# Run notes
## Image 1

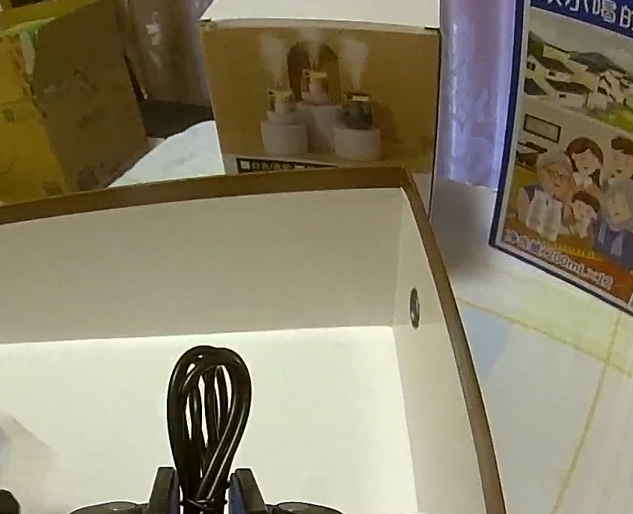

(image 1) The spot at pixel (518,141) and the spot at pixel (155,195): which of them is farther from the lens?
the spot at pixel (518,141)
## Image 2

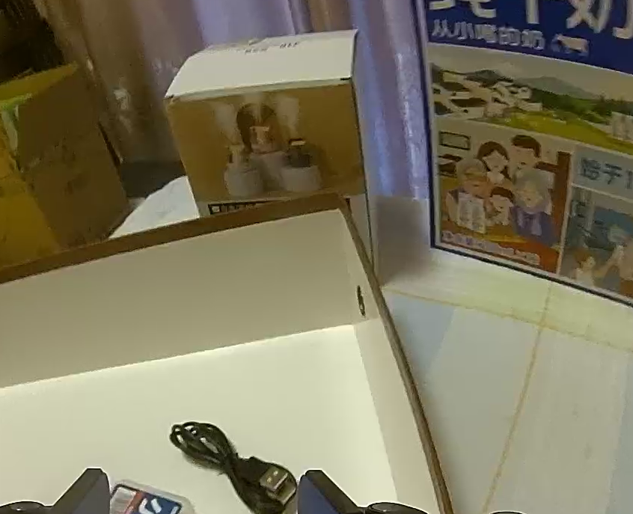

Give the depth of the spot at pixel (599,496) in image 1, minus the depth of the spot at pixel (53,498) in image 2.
-6.1 centimetres
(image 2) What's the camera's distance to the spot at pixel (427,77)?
40.0 centimetres
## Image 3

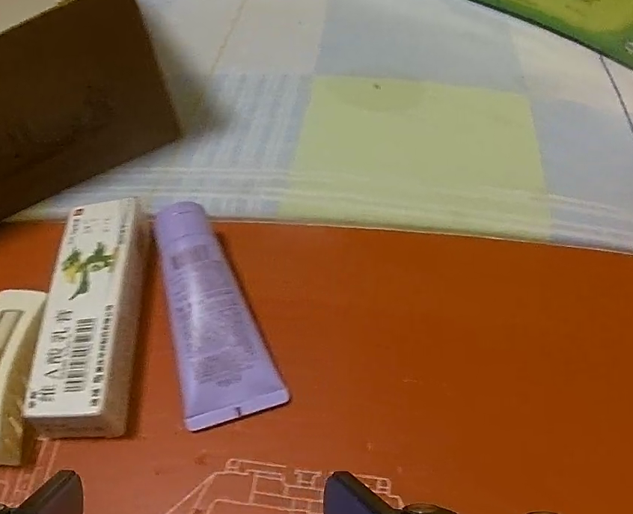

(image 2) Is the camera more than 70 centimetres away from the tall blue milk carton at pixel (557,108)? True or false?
false
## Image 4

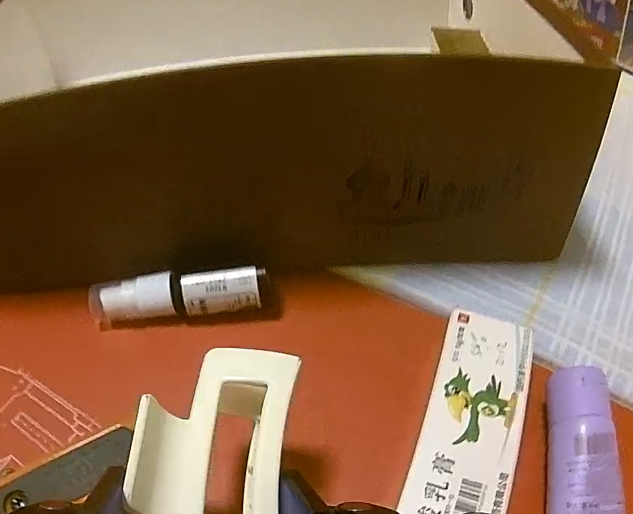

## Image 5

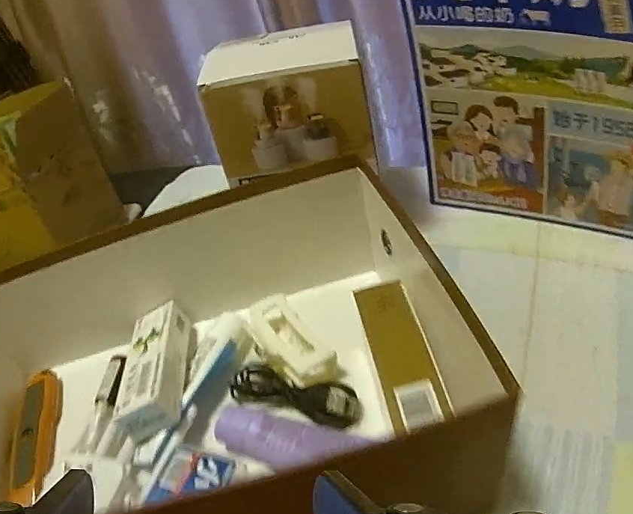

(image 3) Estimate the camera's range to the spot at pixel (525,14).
40.8 centimetres
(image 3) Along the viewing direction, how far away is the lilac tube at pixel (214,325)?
24.4 centimetres
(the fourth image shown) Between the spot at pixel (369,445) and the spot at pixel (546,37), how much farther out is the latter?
4.7 centimetres
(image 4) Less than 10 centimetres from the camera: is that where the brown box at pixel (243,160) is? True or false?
false
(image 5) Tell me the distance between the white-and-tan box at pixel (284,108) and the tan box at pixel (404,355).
22.0 centimetres
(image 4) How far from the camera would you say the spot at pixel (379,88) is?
20.9 centimetres
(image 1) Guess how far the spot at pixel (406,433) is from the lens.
29.3 centimetres
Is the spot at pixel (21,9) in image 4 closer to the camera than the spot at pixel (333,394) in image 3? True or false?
false
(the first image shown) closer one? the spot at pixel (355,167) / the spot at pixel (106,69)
the spot at pixel (355,167)
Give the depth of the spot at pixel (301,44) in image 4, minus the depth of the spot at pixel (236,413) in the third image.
21.1 centimetres
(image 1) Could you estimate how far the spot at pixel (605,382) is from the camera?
31.7 centimetres
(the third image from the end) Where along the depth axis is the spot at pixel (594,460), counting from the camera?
20.9 centimetres
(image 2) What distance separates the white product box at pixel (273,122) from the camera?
37.5 centimetres
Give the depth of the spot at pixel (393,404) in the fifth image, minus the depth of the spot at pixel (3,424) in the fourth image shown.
8.6 centimetres
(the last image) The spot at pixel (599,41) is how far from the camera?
38.2 centimetres
